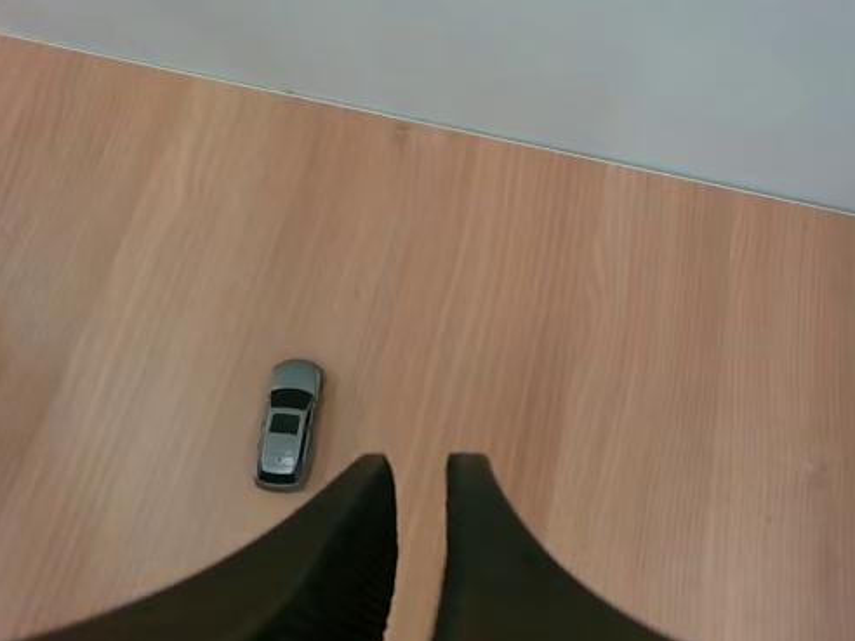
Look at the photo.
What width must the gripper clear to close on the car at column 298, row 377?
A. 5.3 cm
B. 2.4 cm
B

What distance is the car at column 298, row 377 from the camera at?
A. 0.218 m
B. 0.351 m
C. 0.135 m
B

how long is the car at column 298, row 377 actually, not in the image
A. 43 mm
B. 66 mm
B

